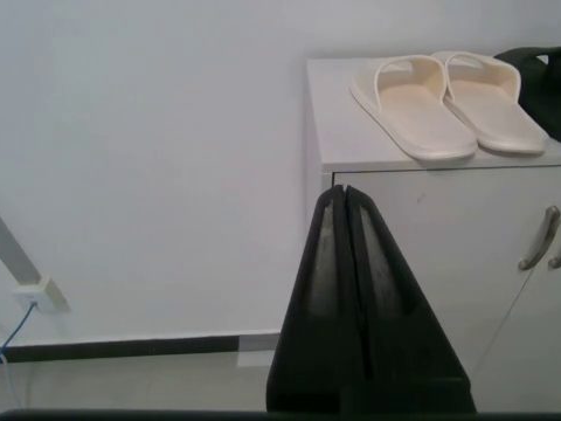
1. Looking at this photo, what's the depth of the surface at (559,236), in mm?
Maybe 366 millimeters.
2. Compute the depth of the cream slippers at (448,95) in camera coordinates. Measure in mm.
It's roughly 359 millimeters from the lens.
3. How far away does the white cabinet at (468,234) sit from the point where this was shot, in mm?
It's about 359 millimeters away.
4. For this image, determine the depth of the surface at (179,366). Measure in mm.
About 900 millimeters.
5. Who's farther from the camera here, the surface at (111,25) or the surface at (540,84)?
The surface at (111,25) sits farther back.
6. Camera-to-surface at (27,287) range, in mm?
I'd estimate 752 millimeters.
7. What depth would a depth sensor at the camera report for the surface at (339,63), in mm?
The camera is 482 millimeters from the surface at (339,63).
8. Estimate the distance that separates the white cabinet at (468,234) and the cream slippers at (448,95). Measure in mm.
About 137 millimeters, straight-line.
